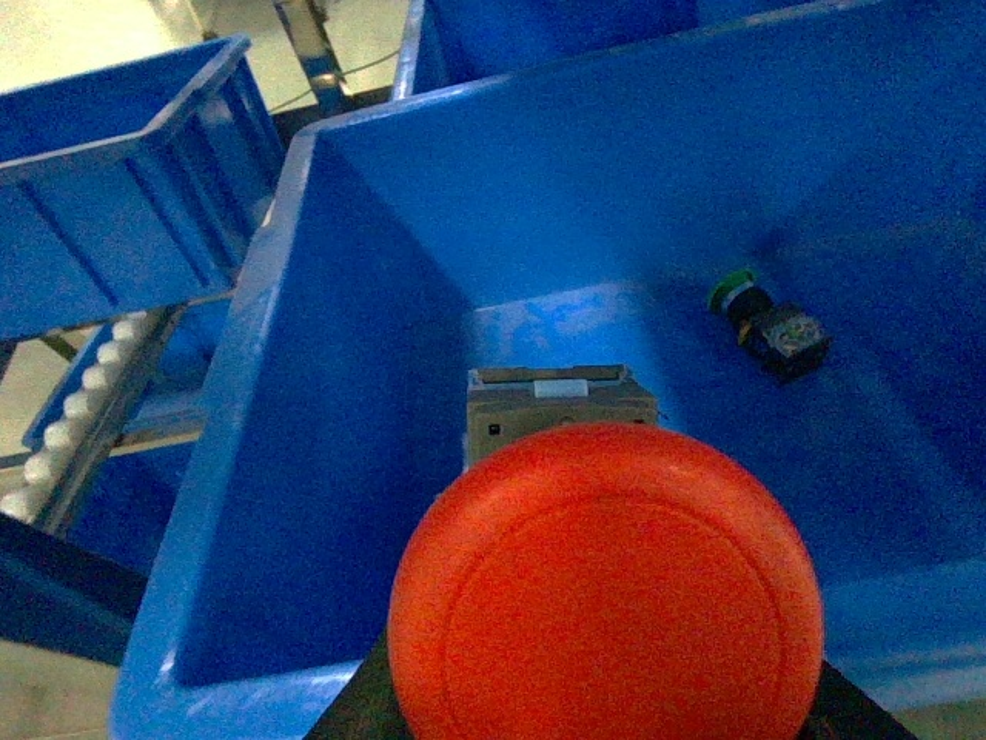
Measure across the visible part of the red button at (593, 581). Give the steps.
Actual size ≈ 4.5 cm
Edges: (395, 581), (817, 581)
Size in pixels = 817 − 395 = 422 px
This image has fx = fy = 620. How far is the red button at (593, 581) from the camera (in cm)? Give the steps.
Distance = focal length × actual size / size in pixels = 620 × 4.5 / 422 = 6.6 cm
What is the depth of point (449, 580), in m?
0.063
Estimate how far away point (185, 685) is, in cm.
15.2
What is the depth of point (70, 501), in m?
0.503
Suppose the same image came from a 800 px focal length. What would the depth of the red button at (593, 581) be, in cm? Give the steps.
Distance = focal length × actual size / size in pixels = 800 × 4.5 / 422 = 8.5 cm
